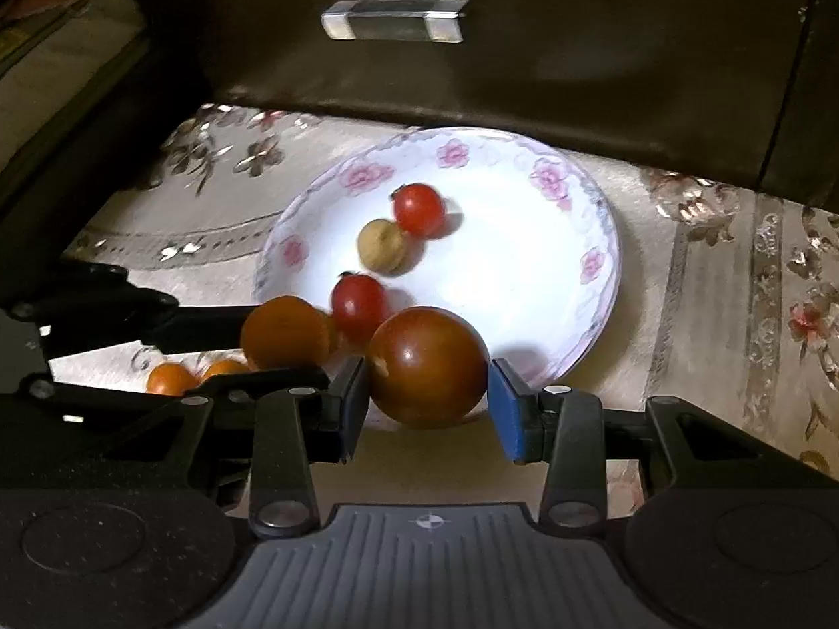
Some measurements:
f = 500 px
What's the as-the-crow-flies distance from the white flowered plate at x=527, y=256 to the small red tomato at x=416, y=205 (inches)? 2.5
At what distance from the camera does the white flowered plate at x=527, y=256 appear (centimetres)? 24.9
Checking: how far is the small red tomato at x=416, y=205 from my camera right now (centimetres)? 26.0
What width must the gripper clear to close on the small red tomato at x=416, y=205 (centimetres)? 2.7
